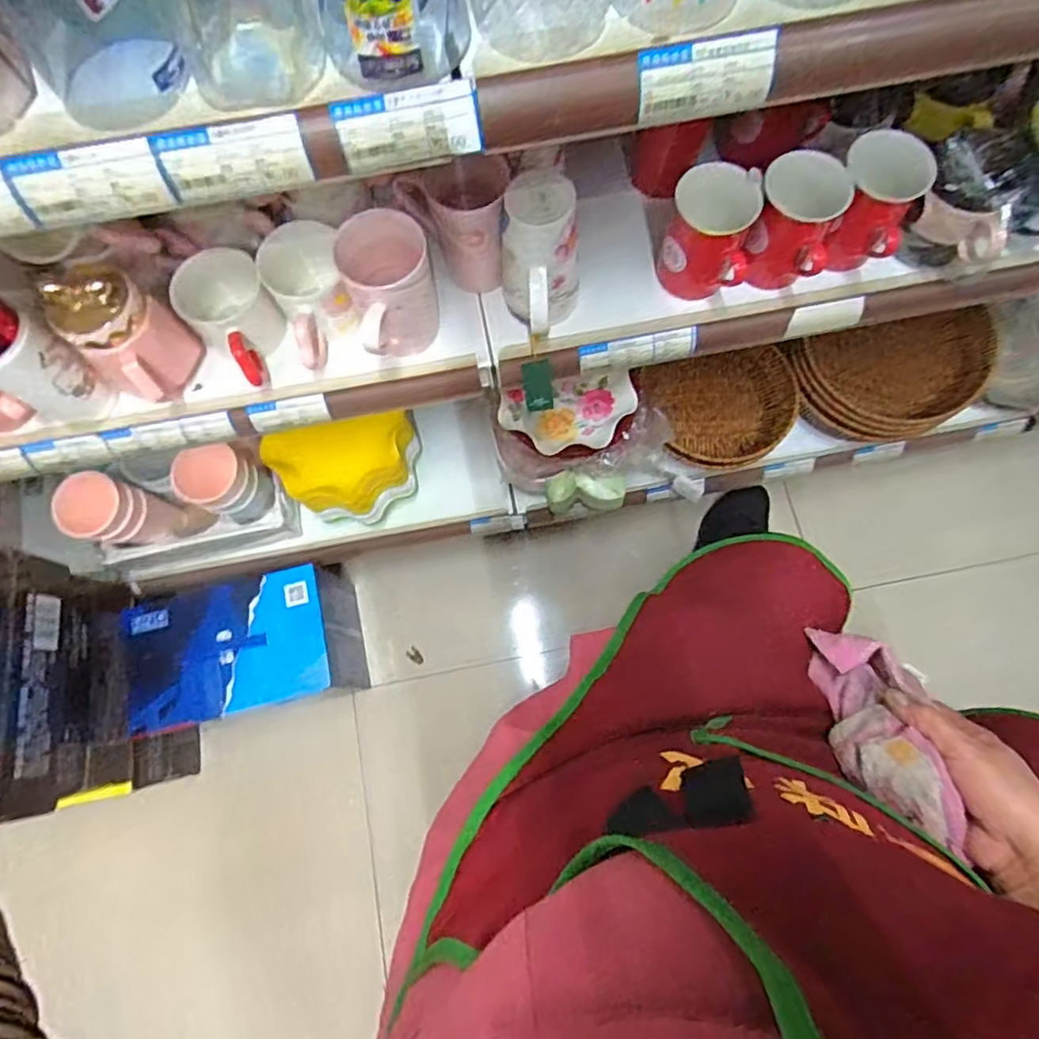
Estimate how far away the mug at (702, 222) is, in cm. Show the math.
Edge pixels: (726, 162), (691, 300)
Actual size ≈ 13.9 cm
Size in pixels = √((726 - 691)² + (300 - 162)²) = 142 px
Focal length ≈ 610 px
Distance = focal length × actual size / size in pixels = 610 × 13.9 / 142 = 59.7 cm
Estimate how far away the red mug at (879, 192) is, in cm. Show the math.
Edge pixels: (885, 128), (854, 270)
Actual size ≈ 13.9 cm
Size in pixels = √((885 - 854)² + (270 - 128)²) = 145 px
Distance = focal length × actual size / size in pixels = 610 × 13.9 / 145 = 58.5 cm
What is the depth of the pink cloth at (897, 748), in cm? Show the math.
Edge pixels: (806, 630), (969, 863)
Actual size ≈ 21.0 cm
Size in pixels = √((969 - 806)² + (863 - 630)²) = 284 px
Distance = focal length × actual size / size in pixels = 610 × 21.0 / 284 = 45.1 cm
